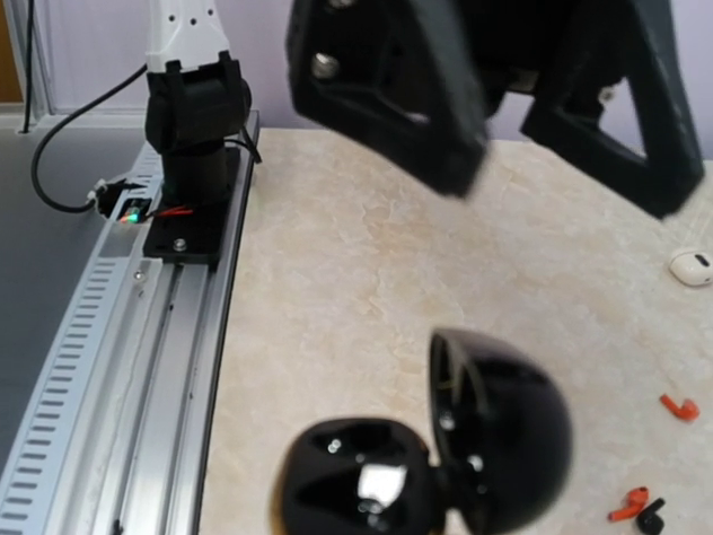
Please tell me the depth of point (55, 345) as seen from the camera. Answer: 40.9 cm
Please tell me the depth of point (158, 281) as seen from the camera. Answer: 47.4 cm
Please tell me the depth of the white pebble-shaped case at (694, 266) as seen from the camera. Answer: 52.5 cm
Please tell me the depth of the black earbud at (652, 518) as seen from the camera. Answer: 32.8 cm
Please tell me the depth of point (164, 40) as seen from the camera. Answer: 42.5 cm
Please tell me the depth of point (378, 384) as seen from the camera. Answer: 41.3 cm
